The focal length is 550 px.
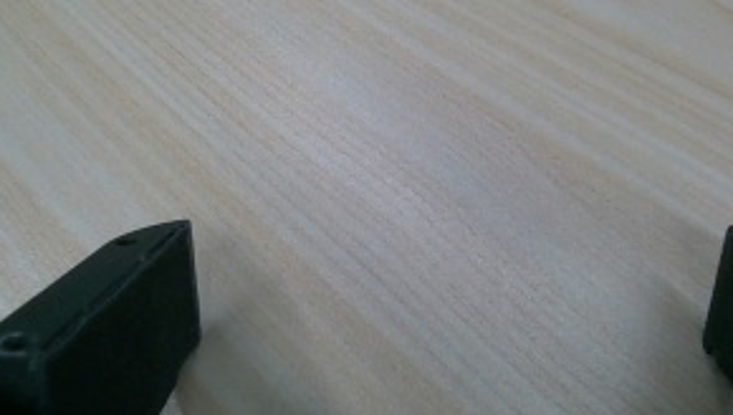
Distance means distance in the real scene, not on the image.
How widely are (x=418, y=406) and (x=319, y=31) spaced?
0.289 ft

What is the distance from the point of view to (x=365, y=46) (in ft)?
0.427

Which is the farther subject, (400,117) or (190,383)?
(400,117)

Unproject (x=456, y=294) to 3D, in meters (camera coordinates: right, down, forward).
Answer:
(0.017, 0.016, 0.102)

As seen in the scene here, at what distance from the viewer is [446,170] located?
0.114 metres

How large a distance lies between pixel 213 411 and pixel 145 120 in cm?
6.5

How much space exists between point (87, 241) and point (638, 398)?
10.6 cm

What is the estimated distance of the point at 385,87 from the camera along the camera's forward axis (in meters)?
0.124

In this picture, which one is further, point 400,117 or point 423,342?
point 400,117

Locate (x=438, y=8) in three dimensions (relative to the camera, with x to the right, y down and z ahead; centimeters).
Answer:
(1.8, -4.9, 13.5)

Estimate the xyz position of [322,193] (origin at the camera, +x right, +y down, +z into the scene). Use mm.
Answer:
(-9, -3, 113)

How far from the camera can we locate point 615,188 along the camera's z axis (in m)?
0.110

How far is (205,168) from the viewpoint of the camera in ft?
0.384

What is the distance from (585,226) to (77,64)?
0.120 m

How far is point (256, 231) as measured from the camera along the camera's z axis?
0.360ft

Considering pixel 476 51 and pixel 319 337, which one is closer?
pixel 319 337

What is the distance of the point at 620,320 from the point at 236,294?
0.233 feet

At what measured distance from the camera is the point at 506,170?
0.371 feet

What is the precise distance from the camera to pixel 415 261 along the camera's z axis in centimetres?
10.5

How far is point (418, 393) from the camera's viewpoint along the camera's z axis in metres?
0.094
